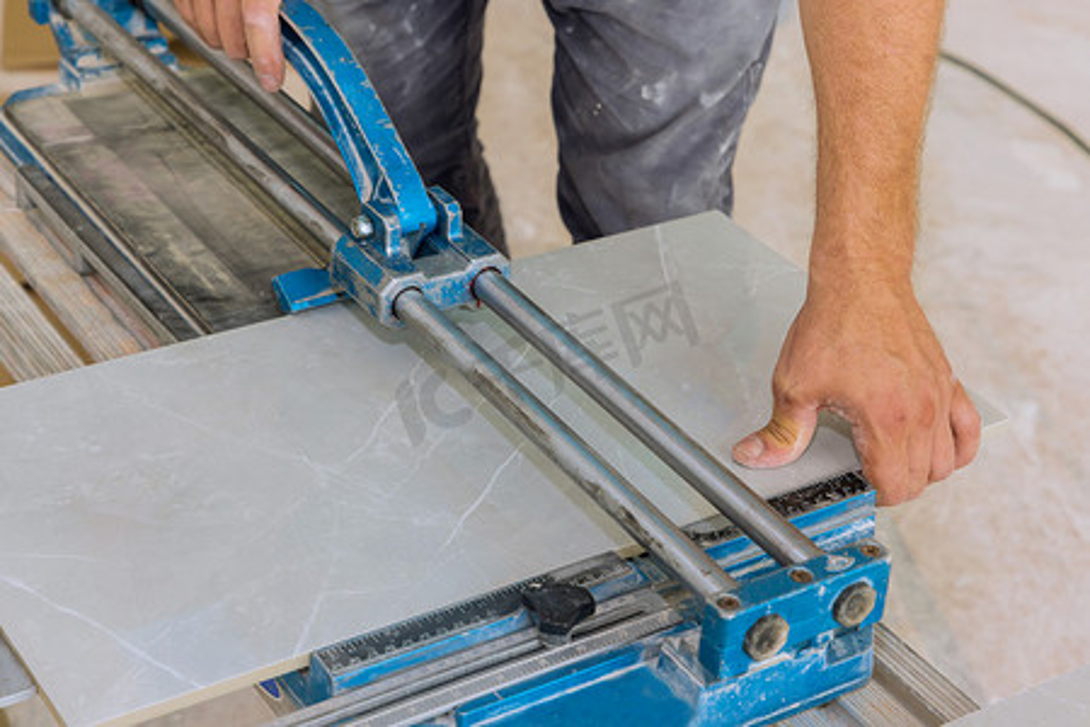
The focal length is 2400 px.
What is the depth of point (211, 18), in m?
1.659
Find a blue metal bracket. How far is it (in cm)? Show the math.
Position in the image: (793, 607)
Edge pixels: (701, 650), (887, 561)
Span in pixels = √((887 − 701)² + (650 − 561)²) = 206 px
Actual span ≈ 11.2 cm
Distance from the camera = focal length × actual span ÷ span in pixels = 2400 × 11.2 ÷ 206 = 130.5 cm
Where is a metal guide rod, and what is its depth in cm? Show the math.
Position in the image: (645, 422)
Edge pixels: (478, 277), (810, 558)
Span in pixels = √((810 − 478)² + (558 − 277)²) = 435 px
Actual span ≈ 25.5 cm
Distance from the camera = focal length × actual span ÷ span in pixels = 2400 × 25.5 ÷ 435 = 140.7 cm
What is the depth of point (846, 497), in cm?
145.9
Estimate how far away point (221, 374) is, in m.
1.529
